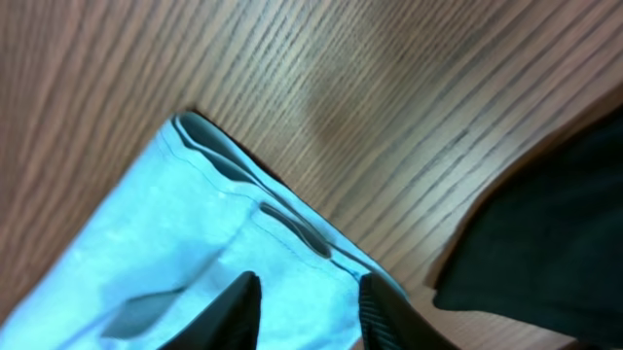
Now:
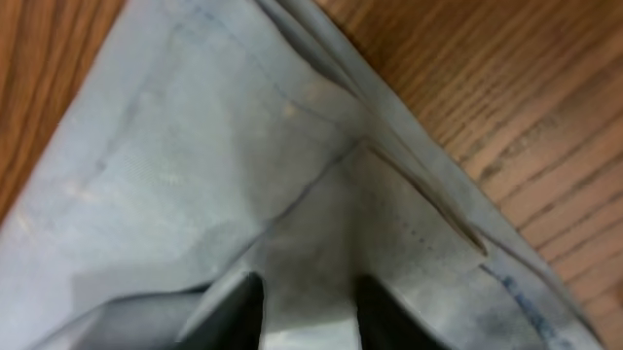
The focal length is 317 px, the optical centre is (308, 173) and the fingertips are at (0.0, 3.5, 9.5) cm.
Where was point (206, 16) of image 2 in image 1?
[178, 158]
